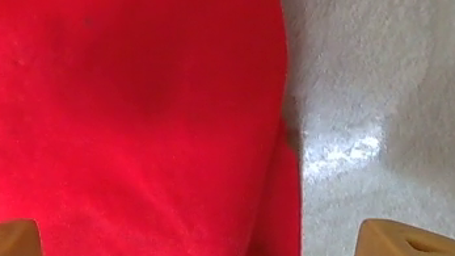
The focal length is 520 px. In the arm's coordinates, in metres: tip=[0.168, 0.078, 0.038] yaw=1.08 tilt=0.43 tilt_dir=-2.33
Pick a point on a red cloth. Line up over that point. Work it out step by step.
Red cloth: pixel (30, 20)
Where the gripper would land: (244, 175)
Gap right in the picture ≈ -0.056 m
Gap up in the picture ≈ 0.029 m
Picture right, in the arm's axes = (cos(yaw), sin(yaw)) = (cos(1.08), sin(1.08)) = (0.471, 0.882)
Picture up, in the arm's axes = (-sin(yaw), cos(yaw)) = (-0.882, 0.471)
Move = gap right · picture right + gap up · picture up = -0.056 · (0.471, 0.882) + 0.029 · (-0.882, 0.471) = (-0.052, -0.036) m
Target = tip + move = (0.168, 0.078) + (-0.052, -0.036) = (0.116, 0.042) m
Length of the move = √((-0.052)² + (-0.036)²) = 0.063 m
Lined up before moving (within 0.02 m)? 0.063 ≥ 0.02, so no
